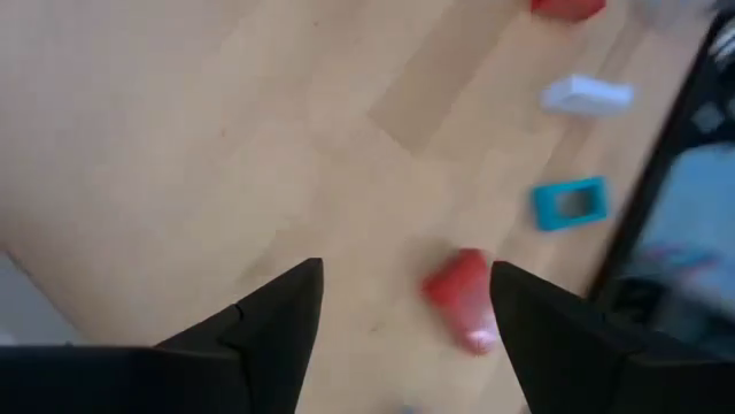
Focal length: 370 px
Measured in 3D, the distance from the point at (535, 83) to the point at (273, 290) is 30.6 centimeters.
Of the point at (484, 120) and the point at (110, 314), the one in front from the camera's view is the point at (110, 314).
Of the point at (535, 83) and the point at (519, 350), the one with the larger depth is the point at (535, 83).
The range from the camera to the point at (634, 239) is 33.9 centimeters.
